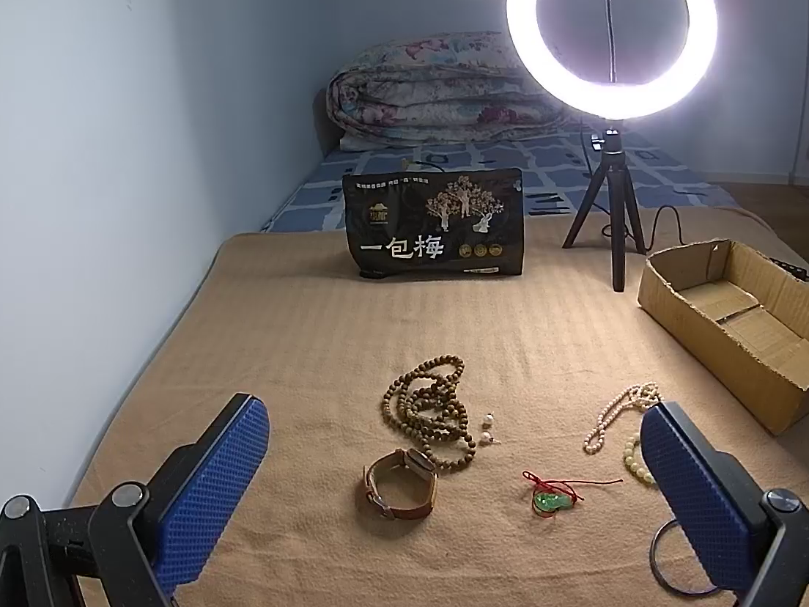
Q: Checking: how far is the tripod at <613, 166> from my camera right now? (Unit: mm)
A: The camera is 552mm from the tripod at <613, 166>.
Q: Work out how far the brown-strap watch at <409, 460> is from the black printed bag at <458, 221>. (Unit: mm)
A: It comes to 329mm.
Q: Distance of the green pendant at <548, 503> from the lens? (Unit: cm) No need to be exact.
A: It's 31cm away.
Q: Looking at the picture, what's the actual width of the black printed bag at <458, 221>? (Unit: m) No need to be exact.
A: Around 0.13m across.
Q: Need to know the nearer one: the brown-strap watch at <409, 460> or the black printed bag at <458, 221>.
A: The brown-strap watch, it seems.
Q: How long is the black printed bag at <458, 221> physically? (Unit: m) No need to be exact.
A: It's 0.24m long.
